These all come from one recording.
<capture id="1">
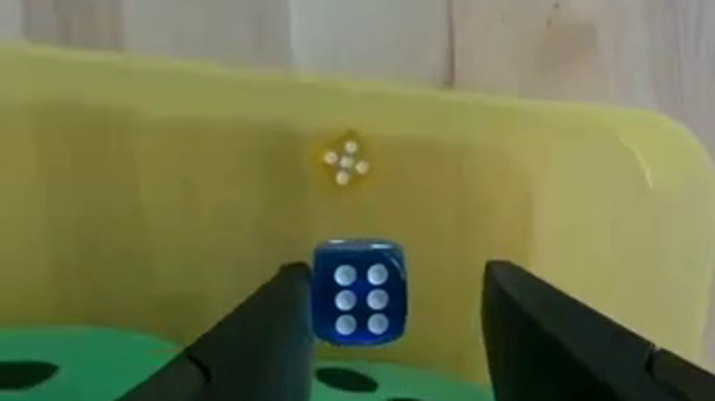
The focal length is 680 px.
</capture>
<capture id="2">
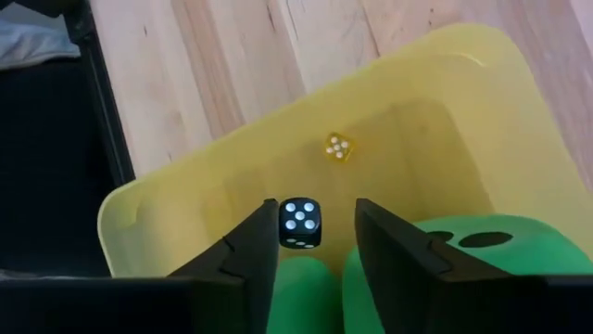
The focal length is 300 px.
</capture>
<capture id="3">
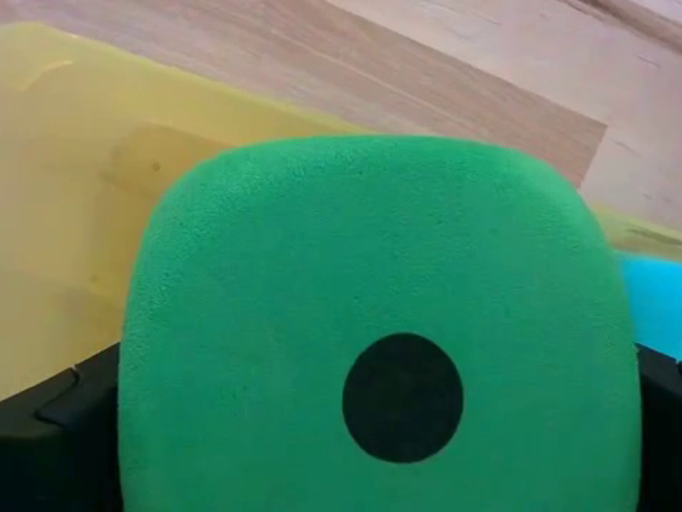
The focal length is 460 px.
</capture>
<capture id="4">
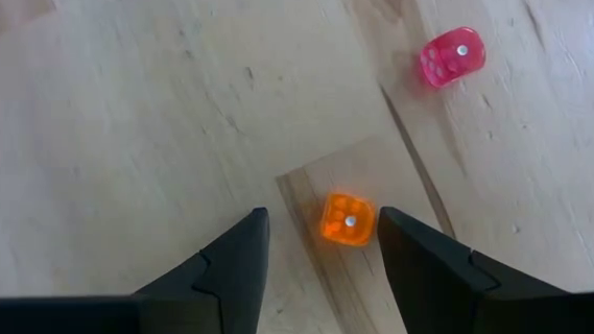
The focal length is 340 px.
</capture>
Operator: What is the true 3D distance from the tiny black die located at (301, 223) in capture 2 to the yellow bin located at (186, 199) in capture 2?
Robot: My estimate is 13.3 centimetres.
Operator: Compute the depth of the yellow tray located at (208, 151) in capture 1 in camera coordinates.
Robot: It's about 18.8 centimetres away.
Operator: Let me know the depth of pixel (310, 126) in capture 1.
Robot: Around 19.1 centimetres.
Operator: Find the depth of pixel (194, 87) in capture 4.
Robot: About 11.1 centimetres from the camera.
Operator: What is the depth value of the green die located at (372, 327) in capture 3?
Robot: 6.4 centimetres, roughly.
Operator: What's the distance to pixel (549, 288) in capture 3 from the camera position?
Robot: I'd say 6.6 centimetres.
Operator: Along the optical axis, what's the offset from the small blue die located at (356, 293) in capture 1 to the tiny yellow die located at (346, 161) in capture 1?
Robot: Estimated 6.6 centimetres.
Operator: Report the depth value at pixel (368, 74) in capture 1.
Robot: 19.2 centimetres, roughly.
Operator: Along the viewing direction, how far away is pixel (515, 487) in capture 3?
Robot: 6.5 centimetres, roughly.
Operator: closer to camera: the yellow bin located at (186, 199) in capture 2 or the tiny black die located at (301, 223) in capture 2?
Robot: Should be the tiny black die.
